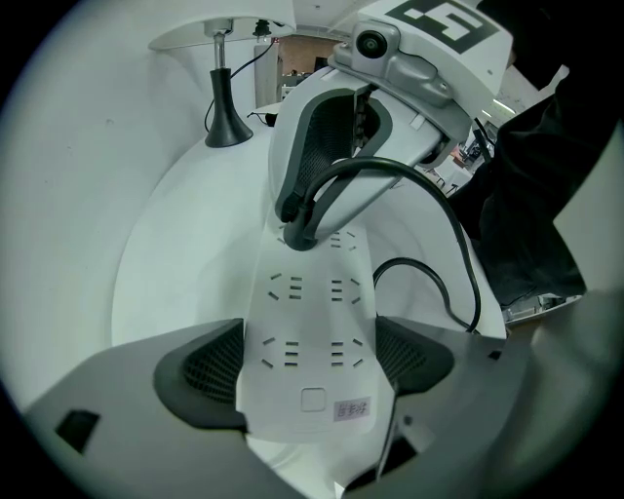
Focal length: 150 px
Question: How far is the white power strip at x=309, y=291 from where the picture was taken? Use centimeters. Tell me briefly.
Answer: The white power strip at x=309, y=291 lies at roughly 9.6 centimeters from the camera.

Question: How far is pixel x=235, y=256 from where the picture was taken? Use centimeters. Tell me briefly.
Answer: Pixel x=235, y=256 lies at roughly 12.6 centimeters from the camera.

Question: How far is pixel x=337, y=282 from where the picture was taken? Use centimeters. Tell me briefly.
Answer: Pixel x=337, y=282 lies at roughly 11.6 centimeters from the camera.

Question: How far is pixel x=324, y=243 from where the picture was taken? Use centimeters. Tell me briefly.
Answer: Pixel x=324, y=243 lies at roughly 12.5 centimeters from the camera.

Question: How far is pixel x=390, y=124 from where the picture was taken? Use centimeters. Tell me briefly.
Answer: Pixel x=390, y=124 lies at roughly 6.1 centimeters from the camera.

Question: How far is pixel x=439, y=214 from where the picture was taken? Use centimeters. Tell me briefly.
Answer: Pixel x=439, y=214 lies at roughly 22.0 centimeters from the camera.

